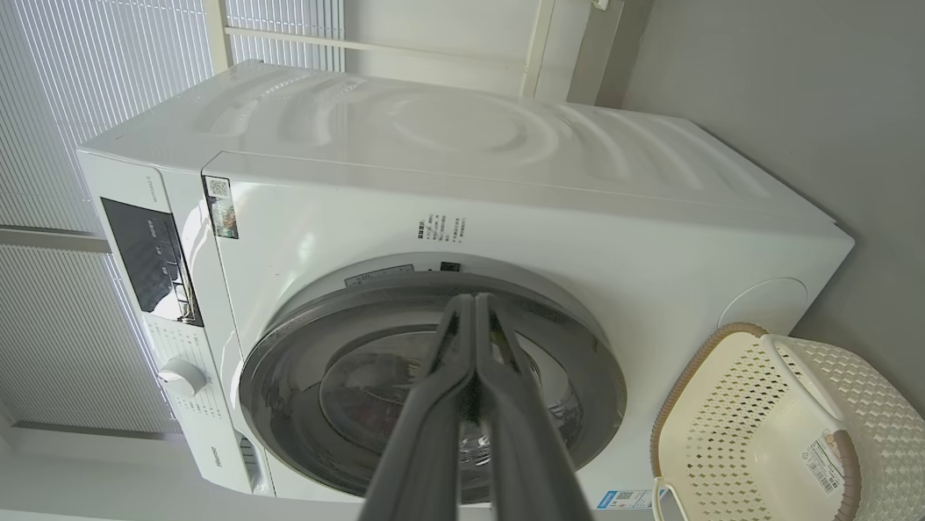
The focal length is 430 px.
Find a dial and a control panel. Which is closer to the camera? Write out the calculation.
Dial: pixel (182, 378), depth ~ 52.8 cm
Control panel: pixel (146, 255), depth ~ 45.0 cm
Comparison: 45.0 < 52.8
Closer: control panel
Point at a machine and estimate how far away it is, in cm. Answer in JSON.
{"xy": [513, 204], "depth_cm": 41.1}
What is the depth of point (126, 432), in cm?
193.2
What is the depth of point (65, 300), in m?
1.515
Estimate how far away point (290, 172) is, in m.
0.408
